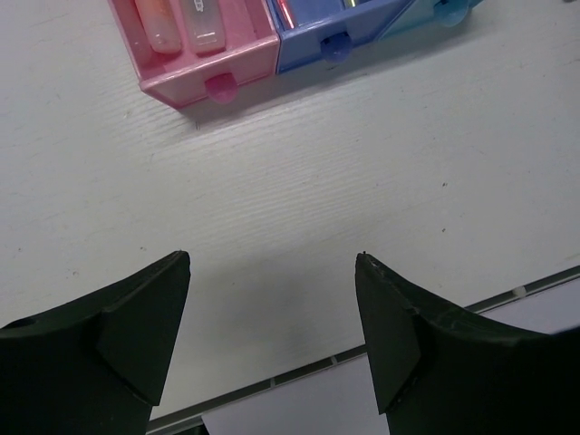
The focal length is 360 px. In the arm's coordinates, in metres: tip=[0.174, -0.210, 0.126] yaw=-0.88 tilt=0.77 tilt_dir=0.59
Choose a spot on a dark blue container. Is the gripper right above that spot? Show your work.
Dark blue container: at (326, 45)
Spot straight below the gripper: (261, 224)
Offset right in the picture ≈ 0.038 m
Offset up in the picture ≈ 0.114 m
Picture right, in the arm's axes = (cos(yaw), sin(yaw)) = (cos(-0.88), sin(-0.88)) = (0.637, -0.771)
Picture up, in the arm's axes = (-sin(yaw), cos(yaw)) = (0.771, 0.637)
Move = offset right × picture right + offset up × picture up = 0.038 × (0.637, -0.771) + 0.114 × (0.771, 0.637) = (0.112, 0.043) m
Target = tip + move = (0.174, -0.210) + (0.112, 0.043) = (0.286, -0.167) m
Length of the move = √(0.112² + 0.043²) = 0.120 m
Lined up (within 0.02 m)? 0.120 ≥ 0.02, so no
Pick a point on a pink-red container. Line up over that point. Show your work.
Pink-red container: at (204, 77)
Spot straight below the gripper: (261, 224)
Offset right in the picture ≈ -0.033 m
Offset up in the picture ≈ 0.091 m
Picture right, in the arm's axes = (cos(yaw), sin(yaw)) = (cos(-0.88), sin(-0.88)) = (0.637, -0.771)
Picture up, in the arm's axes = (-sin(yaw), cos(yaw)) = (0.771, 0.637)
Move = offset right × picture right + offset up × picture up = -0.033 × (0.637, -0.771) + 0.091 × (0.771, 0.637) = (0.049, 0.083) m
Target = tip + move = (0.174, -0.210) + (0.049, 0.083) = (0.223, -0.127) m
Length of the move = √(0.049² + 0.083²) = 0.096 m
Lined up before moving (within 0.02 m)? 0.096 ≥ 0.02, so no
